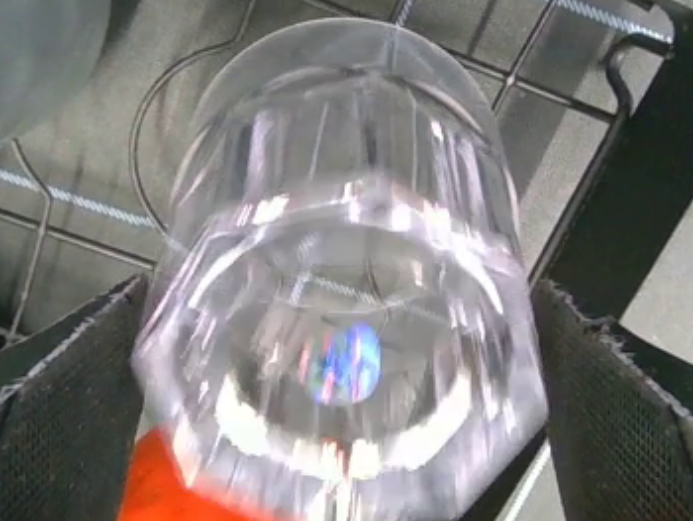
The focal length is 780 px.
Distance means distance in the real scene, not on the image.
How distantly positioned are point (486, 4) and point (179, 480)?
0.529ft

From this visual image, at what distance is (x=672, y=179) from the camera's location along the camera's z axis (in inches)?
6.80

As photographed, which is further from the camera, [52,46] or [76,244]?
[76,244]

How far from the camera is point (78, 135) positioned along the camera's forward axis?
236 millimetres

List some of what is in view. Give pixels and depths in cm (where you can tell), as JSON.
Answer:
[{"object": "upside-down clear cup", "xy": [343, 280]}, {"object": "rack", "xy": [672, 121], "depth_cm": 17.4}]

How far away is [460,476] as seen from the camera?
13.7 cm

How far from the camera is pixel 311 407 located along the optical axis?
0.139m

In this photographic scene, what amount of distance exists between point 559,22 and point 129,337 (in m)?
0.155

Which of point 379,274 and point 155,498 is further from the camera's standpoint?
point 155,498

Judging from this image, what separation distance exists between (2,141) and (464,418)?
4.62 inches

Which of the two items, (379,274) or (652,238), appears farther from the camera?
(652,238)

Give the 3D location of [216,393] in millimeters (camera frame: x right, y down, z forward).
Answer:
(-22, 23, 136)

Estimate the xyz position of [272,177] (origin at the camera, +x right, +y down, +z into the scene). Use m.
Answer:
(-0.012, -0.013, 0.123)

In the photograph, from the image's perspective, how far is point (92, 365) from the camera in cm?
11.5

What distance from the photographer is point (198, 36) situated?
0.224 metres

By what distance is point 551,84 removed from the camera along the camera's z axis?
0.227 metres

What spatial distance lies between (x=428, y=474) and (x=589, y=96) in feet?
0.454

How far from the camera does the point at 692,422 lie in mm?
83
